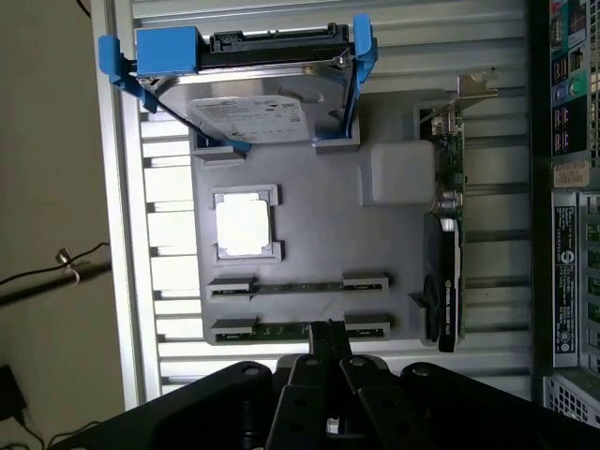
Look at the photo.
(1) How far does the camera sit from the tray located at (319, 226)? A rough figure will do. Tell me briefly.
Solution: The range from the camera to the tray located at (319, 226) is 0.3 m.
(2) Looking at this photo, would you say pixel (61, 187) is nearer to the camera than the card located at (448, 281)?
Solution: nope
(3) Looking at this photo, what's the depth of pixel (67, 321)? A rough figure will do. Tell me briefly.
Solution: Pixel (67, 321) appears at a camera distance of 1.2 m.
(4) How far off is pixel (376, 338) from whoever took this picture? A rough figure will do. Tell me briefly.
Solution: Pixel (376, 338) appears at a camera distance of 0.3 m.
